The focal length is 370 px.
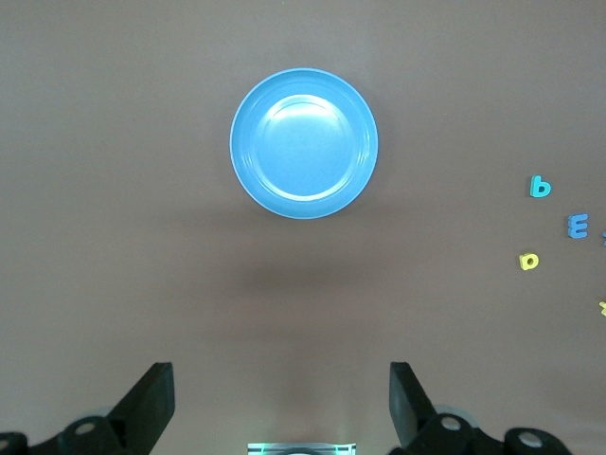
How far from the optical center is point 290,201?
519 mm

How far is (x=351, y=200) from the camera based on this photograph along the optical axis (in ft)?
1.66

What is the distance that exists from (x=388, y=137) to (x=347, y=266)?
197 mm

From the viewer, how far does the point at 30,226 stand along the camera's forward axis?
53.3 cm

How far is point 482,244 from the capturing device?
553 millimetres

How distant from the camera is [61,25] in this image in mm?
465

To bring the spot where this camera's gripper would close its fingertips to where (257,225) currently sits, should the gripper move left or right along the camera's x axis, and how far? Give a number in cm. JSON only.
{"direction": "left", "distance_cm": 6.1}

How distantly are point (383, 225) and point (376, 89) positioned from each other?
0.19 metres

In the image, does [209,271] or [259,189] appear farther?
[209,271]

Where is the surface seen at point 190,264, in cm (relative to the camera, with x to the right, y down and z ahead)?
(-17.4, 5.0, 55.3)

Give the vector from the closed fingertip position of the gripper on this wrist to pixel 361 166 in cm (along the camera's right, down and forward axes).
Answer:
(8.6, -15.2, 34.2)

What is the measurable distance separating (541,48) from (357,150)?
0.900ft

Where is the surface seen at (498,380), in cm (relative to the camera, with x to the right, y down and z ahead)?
(32.7, 25.3, 61.8)

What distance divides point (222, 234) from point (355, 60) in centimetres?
30.3

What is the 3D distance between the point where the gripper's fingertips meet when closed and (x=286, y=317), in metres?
0.42

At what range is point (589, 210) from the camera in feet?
1.78

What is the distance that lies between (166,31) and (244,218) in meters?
0.26

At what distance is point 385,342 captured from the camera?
0.59 metres

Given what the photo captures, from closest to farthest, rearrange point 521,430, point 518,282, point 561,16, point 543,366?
point 521,430, point 561,16, point 518,282, point 543,366

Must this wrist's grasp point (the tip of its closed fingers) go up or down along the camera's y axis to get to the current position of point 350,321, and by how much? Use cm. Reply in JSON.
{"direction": "down", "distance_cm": 8.1}

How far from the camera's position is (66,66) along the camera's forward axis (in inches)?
18.82

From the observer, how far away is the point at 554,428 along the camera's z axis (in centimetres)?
64.7

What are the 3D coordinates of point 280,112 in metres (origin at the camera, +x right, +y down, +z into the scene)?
(-0.034, -0.161, 0.494)

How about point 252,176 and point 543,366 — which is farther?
point 543,366

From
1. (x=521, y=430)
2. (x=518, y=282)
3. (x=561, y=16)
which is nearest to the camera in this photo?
(x=521, y=430)

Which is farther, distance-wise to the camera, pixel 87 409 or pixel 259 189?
pixel 87 409

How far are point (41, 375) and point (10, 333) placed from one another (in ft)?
0.28
